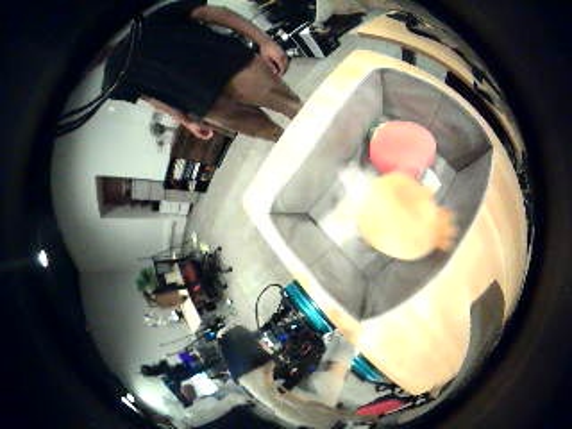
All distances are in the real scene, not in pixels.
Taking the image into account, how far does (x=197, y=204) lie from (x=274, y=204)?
3104mm

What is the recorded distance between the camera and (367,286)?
8.33 inches

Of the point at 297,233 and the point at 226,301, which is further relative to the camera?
the point at 226,301

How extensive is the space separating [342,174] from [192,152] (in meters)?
2.15

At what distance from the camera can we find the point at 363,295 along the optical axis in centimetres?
18.5

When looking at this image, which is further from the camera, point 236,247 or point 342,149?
point 236,247

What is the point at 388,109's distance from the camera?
191mm

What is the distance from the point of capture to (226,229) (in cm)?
192.2

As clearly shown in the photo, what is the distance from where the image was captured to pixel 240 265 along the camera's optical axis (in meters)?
1.73

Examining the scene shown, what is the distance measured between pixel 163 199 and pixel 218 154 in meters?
1.38

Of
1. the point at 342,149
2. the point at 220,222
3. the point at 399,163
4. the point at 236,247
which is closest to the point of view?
the point at 399,163

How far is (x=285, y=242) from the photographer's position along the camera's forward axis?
0.21 m

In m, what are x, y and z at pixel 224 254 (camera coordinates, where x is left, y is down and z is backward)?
(0.980, 0.705, -1.963)

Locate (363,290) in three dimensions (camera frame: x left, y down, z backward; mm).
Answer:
(-141, 145, -199)

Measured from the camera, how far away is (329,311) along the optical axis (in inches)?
11.98

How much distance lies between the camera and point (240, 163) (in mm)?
1761

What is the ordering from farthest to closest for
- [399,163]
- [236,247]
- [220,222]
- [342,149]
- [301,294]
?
[220,222]
[236,247]
[301,294]
[342,149]
[399,163]

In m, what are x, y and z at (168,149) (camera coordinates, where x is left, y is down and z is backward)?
(1.766, -0.926, -1.490)

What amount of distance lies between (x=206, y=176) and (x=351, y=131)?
8.502 ft

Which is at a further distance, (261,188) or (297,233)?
(261,188)

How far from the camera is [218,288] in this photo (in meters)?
2.09

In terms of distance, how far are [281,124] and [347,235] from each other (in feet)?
4.87

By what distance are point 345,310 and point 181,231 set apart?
392.0cm
